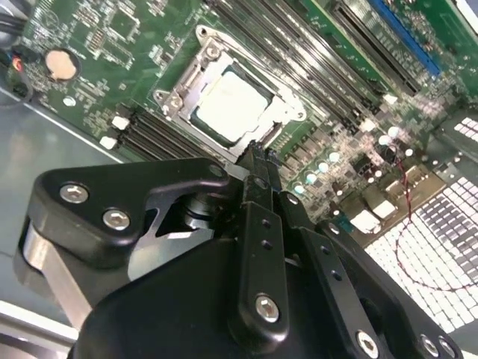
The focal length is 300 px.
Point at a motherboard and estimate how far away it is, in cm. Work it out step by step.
Position in the image: (342, 85)
Edge pixels: (51, 110), (455, 110)
Span in pixels = 455 - 51 = 404 px
Physical span: about 31.8 cm
Distance from the camera = focal length * physical span / span in pixels = 300 * 31.8 / 404 = 23.6 cm
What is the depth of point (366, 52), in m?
0.21
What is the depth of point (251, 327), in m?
0.06
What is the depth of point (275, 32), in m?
0.20
